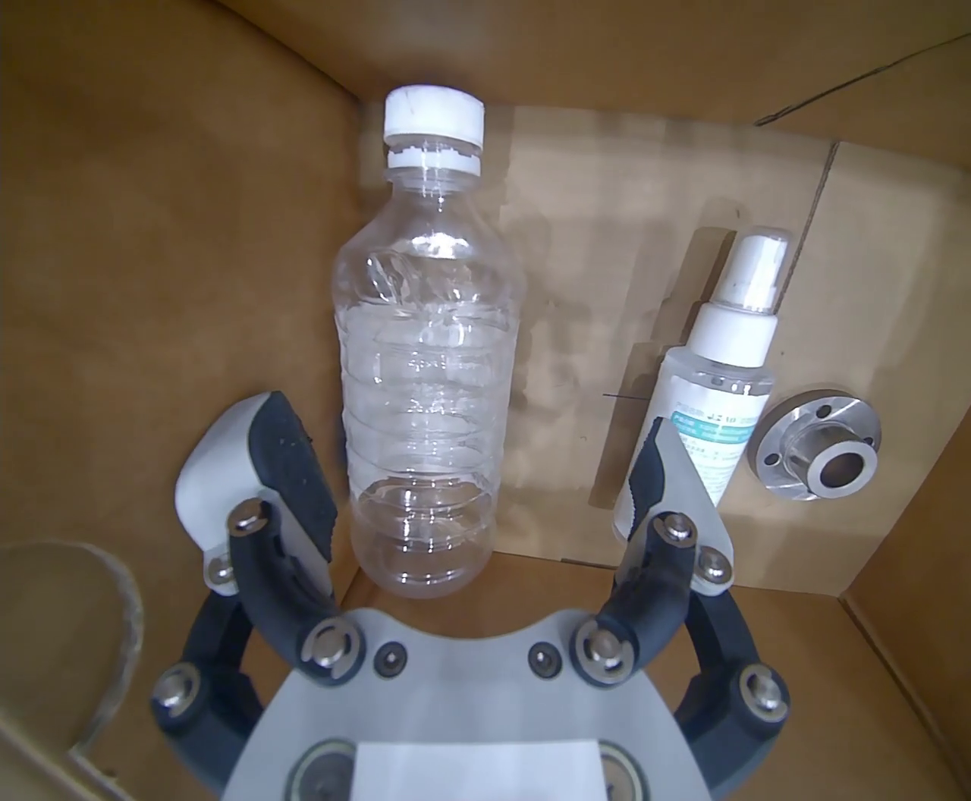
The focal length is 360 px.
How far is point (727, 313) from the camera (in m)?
0.125
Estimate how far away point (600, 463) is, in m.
0.186
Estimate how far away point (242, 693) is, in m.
0.067
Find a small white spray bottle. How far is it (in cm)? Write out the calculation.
Location: (713, 387)
Opposite edges: (688, 339), (773, 378)
Span in the image = sqrt((773 - 688)^2 + (378 - 339)^2) = 94 px
True span ≈ 3.3 cm
Depth = focal length * true span / span in the image = 360 * 3.3 / 94 = 12.6 cm
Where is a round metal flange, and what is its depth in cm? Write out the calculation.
Location: (817, 446)
Opposite edges: (814, 391), (814, 499)
Span in the image = 499 - 391 = 108 px
True span ≈ 4.8 cm
Depth = focal length * true span / span in the image = 360 * 4.8 / 108 = 16.0 cm
